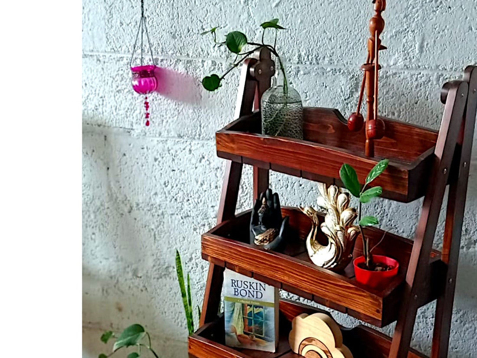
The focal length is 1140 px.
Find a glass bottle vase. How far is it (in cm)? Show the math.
Pixel: (282, 110)
Endpoints: (276, 76), (285, 136)
Size in the image = √((285 − 276)² + (136 − 76)²) = 61 px
True size ≈ 14.6 cm
Depth = focal length × true size ÷ size in the image = 1140 × 14.6 ÷ 61 = 272.9 cm
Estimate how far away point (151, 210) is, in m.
3.322
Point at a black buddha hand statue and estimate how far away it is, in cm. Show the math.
Pixel: (268, 222)
Endpoints: (267, 189), (269, 249)
Size in the image = √((269 − 267)² + (249 − 189)²) = 60 px
True size ≈ 14.6 cm
Depth = focal length × true size ÷ size in the image = 1140 × 14.6 ÷ 60 = 277.4 cm
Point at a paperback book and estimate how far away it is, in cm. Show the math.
Pixel: (250, 313)
Endpoints: (236, 272), (260, 349)
Size in the image = √((260 − 236)² + (349 − 272)²) = 81 px
True size ≈ 20.4 cm
Depth = focal length × true size ÷ size in the image = 1140 × 20.4 ÷ 81 = 287.1 cm
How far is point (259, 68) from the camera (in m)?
2.754
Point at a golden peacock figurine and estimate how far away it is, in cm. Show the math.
Pixel: (331, 229)
Endpoints: (331, 269), (333, 184)
Size in the image = √((333 − 331)² + (269 − 184)²) = 85 px
True size ≈ 19.5 cm
Depth = focal length × true size ÷ size in the image = 1140 × 19.5 ÷ 85 = 261.5 cm
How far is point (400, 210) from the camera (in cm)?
303.3
